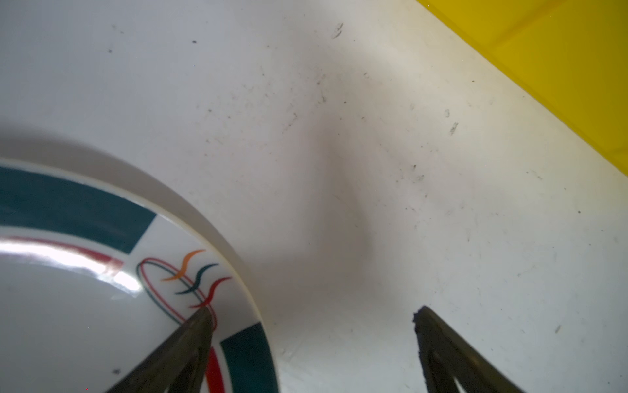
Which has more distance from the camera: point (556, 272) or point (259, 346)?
Point (556, 272)
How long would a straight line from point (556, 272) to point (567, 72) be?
0.136 m
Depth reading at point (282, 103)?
0.120 m
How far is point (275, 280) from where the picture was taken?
0.109 m
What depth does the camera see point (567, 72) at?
0.152 m
